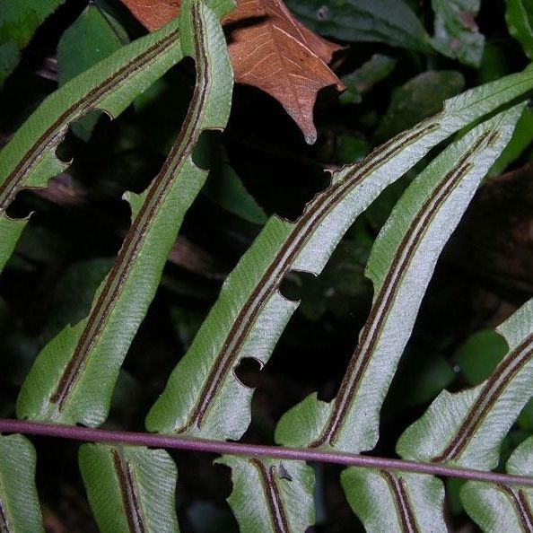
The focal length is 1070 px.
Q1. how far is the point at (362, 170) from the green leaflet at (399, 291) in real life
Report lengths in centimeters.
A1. 3.2 centimeters

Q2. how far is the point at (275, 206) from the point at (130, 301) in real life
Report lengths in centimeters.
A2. 8.5 centimeters

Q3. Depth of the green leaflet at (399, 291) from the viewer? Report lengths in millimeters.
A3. 269 millimeters

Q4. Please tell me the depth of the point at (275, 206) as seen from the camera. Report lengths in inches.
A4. 13.4 inches

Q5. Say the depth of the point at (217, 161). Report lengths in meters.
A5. 0.312 meters

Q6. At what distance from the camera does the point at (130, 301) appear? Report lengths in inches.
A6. 10.6 inches

